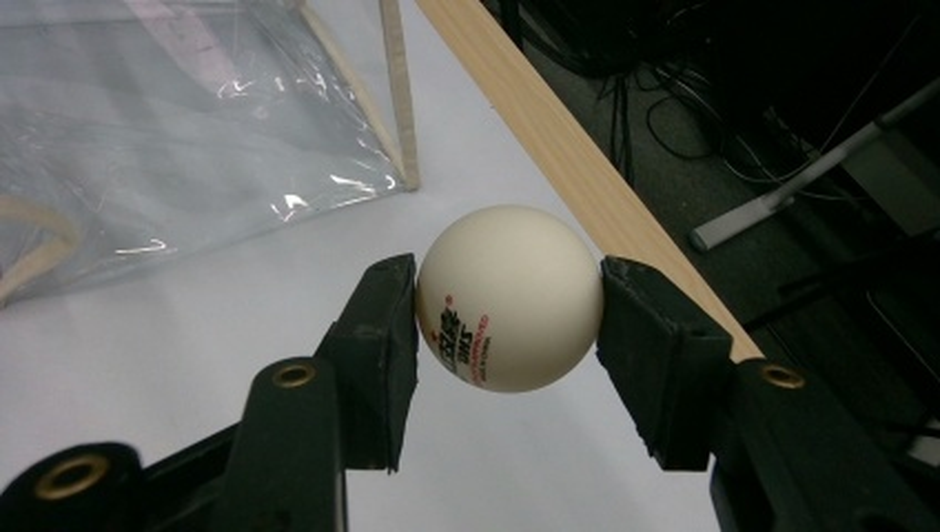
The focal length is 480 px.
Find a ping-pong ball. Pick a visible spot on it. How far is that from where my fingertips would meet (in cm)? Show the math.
Where the fingertips would meet: at (507, 293), depth ≈ 11.2 cm
Ping-pong ball: at (511, 293), depth ≈ 8.3 cm
Forward = object depth - fingertip depth = 8.3 - 11.2 = -2.9 cm
Right of the fingertips ≈ -0.2 cm
Down from the fingertips ≈ -0.2 cm
Total distance = sqrt(forward^2 + right^2 + down^2) = sqrt((-2.9)^2 + (-0.2)^2 + (-0.2)^2) = 2.9 cm
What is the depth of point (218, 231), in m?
0.292
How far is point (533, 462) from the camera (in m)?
0.281
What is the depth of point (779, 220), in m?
1.481
